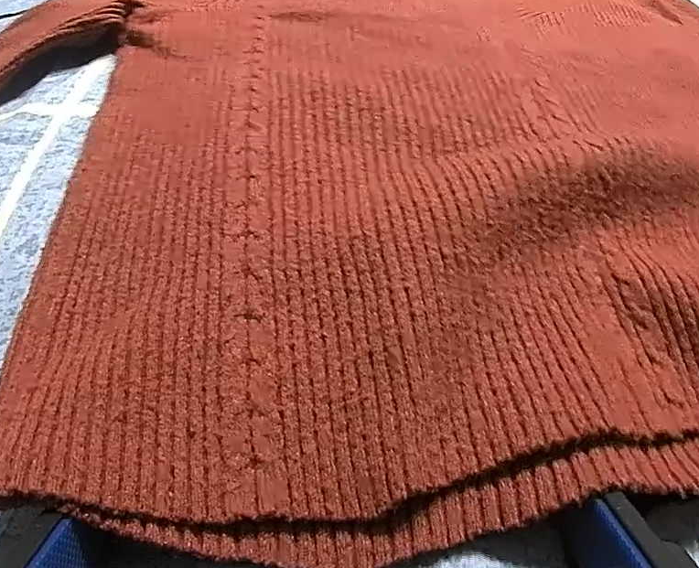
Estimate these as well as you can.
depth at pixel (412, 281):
13.5cm
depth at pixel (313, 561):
9.8cm
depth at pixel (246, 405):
11.6cm
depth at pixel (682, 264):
14.3cm
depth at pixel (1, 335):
13.4cm
